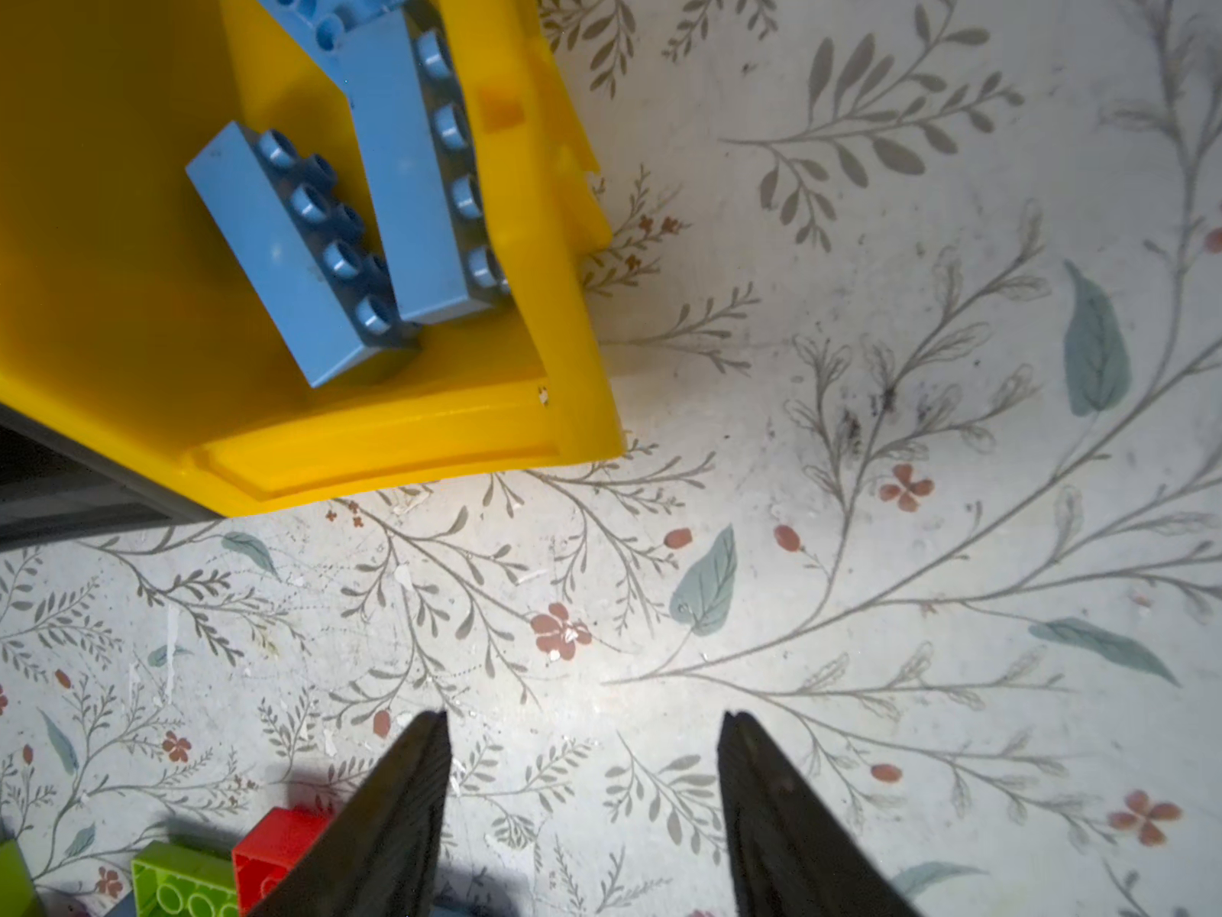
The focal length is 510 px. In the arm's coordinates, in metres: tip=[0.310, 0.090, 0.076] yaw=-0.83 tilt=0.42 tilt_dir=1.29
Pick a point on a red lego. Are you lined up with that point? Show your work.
Red lego: pixel (278, 842)
Going straight down, the gripper lands at: (642, 599)
Error right in the image ≈ -0.128 m
Error up in the image ≈ -0.093 m
Image right, in the arm's axes = (cos(yaw), sin(yaw)) = (cos(-0.83), sin(-0.83)) = (0.675, -0.738)
Image up, in the arm's axes = (-sin(yaw), cos(yaw)) = (0.738, 0.675)
Move = error right × image right + error up × image up = -0.128 × (0.675, -0.738) + (-0.093) × (0.738, 0.675) = (-0.155, 0.032) m
Goal = tip + move = (0.310, 0.090) + (-0.155, 0.032) = (0.155, 0.122) m
Distance to move = √((-0.155)² + 0.032²) = 0.158 m
Lined up (within 0.02 m)? 0.158 ≥ 0.02, so no
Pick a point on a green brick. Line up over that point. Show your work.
Green brick: pixel (181, 880)
Going straight down, the gripper lands at: (642, 599)
Error right in the image ≈ -0.183 m
Error up in the image ≈ -0.126 m
Image right, in the arm's axes = (cos(yaw), sin(yaw)) = (cos(-0.83), sin(-0.83)) = (0.675, -0.738)
Image up, in the arm's axes = (-sin(yaw), cos(yaw)) = (0.738, 0.675)
Move = error right × image right + error up × image up = -0.183 × (0.675, -0.738) + (-0.126) × (0.738, 0.675) = (-0.217, 0.050) m
Goal = tip + move = (0.310, 0.090) + (-0.217, 0.050) = (0.093, 0.140) m
Distance to move = √((-0.217)² + 0.050²) = 0.223 m
Lined up to begin with (within 0.02 m)? 0.223 ≥ 0.02, so no
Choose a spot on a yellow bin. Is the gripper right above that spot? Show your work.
Yellow bin: pixel (54, 106)
Going straight down, the gripper lands at: (642, 599)
Error right in the image ≈ -0.123 m
Error up in the image ≈ 0.116 m
Image right, in the arm's axes = (cos(yaw), sin(yaw)) = (cos(-0.83), sin(-0.83)) = (0.675, -0.738)
Image up, in the arm's axes = (-sin(yaw), cos(yaw)) = (0.738, 0.675)
Move = error right × image right + error up × image up = -0.123 × (0.675, -0.738) + 0.116 × (0.738, 0.675) = (0.003, 0.169) m
Goal = tip + move = (0.310, 0.090) + (0.003, 0.169) = (0.313, 0.259) m
Distance to move = √(0.003² + 0.169²) = 0.169 m
Lined up (within 0.02 m)? 0.169 ≥ 0.02, so no
